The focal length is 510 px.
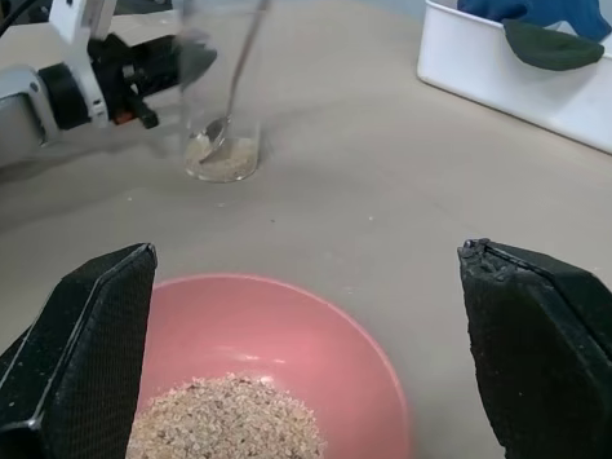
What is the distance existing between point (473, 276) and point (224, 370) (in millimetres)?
175

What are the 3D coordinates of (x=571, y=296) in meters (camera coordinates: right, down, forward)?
(0.036, 0.009, 0.073)

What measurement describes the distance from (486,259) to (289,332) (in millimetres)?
171

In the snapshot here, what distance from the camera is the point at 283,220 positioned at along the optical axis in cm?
36.0

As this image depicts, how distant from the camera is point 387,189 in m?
0.409

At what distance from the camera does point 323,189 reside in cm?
39.9

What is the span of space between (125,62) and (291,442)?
28.7 centimetres

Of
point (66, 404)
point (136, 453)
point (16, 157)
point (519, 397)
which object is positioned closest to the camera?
point (66, 404)

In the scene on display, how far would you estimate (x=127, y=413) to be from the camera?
0.262ft

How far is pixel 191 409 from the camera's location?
0.741 feet

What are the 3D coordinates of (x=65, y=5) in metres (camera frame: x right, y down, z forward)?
(-0.165, -0.153, 0.329)

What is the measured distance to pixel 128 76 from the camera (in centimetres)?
36.6

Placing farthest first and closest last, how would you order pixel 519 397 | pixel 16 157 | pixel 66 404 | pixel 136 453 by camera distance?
pixel 16 157, pixel 136 453, pixel 519 397, pixel 66 404

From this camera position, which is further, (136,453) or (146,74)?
(146,74)

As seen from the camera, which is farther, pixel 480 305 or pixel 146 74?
pixel 146 74

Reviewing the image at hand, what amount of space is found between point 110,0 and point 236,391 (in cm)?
27.0

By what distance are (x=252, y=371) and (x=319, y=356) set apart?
0.109 ft

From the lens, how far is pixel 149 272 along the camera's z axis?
96 mm

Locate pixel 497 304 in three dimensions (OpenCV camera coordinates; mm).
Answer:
(31, 12, 85)

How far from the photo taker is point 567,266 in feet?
0.261

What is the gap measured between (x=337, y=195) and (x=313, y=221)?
4.1 centimetres

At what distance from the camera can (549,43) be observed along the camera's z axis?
0.469m

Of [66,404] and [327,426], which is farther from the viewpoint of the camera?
[327,426]
